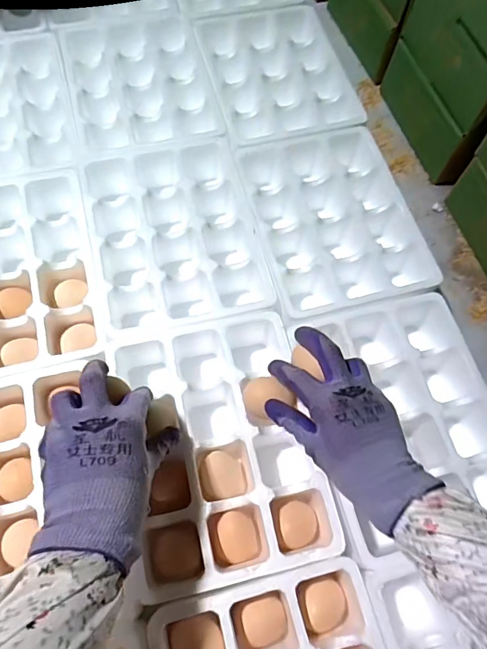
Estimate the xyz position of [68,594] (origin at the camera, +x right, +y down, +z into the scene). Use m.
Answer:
(-0.103, 0.158, 0.263)

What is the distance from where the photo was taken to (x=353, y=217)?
1.856 ft

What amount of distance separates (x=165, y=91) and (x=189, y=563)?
574 millimetres

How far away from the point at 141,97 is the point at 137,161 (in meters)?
0.118

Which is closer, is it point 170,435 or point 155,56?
point 170,435

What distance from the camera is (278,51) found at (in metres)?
0.679

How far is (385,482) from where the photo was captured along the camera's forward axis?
33.7 cm

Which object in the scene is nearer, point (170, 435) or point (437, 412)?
point (170, 435)

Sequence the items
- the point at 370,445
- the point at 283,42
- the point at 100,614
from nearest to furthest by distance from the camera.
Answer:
the point at 100,614
the point at 370,445
the point at 283,42

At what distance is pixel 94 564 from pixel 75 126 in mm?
522

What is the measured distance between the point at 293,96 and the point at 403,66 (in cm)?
17.2

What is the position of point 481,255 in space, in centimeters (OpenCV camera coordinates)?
(31.7, -9.1, 61.9)

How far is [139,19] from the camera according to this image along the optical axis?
0.679 metres

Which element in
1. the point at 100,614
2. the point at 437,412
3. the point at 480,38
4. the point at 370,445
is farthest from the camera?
the point at 480,38

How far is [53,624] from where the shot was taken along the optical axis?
0.828 ft

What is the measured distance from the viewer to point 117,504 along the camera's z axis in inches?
12.10

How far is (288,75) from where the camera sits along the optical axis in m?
0.658

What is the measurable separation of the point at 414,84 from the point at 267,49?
215 mm

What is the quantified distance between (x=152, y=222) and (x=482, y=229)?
0.419 m

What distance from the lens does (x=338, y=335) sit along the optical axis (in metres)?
0.495

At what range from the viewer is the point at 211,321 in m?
0.490

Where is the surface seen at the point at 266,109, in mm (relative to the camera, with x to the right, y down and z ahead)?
(32, -290, 632)
